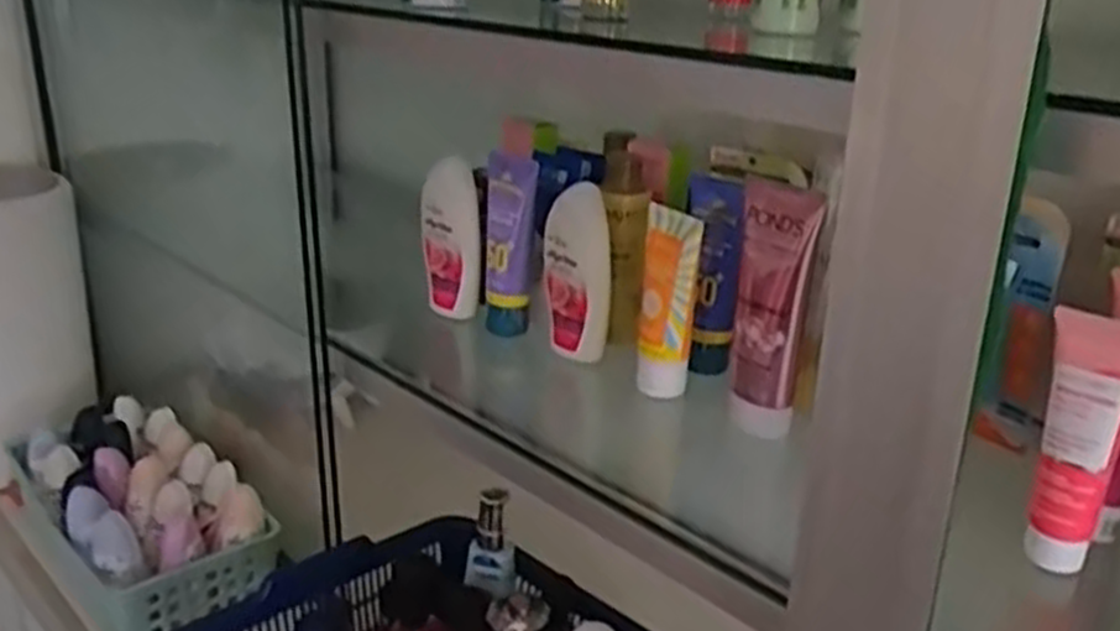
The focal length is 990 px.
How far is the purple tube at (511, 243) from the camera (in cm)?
74.5
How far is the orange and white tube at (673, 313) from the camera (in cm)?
64.4
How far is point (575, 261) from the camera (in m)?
0.686
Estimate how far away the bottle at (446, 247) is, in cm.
77.1
